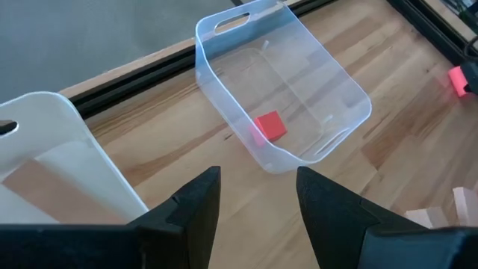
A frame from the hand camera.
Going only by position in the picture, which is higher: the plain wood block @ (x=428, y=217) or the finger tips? the finger tips
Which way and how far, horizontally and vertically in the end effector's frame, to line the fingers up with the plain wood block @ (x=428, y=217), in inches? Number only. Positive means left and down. -9.2, 5.9
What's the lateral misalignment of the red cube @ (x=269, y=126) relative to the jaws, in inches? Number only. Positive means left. -0.9
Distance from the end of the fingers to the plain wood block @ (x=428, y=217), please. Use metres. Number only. 0.319
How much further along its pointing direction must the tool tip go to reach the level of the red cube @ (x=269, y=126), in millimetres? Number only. 184
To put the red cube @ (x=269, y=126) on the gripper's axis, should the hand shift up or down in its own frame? down
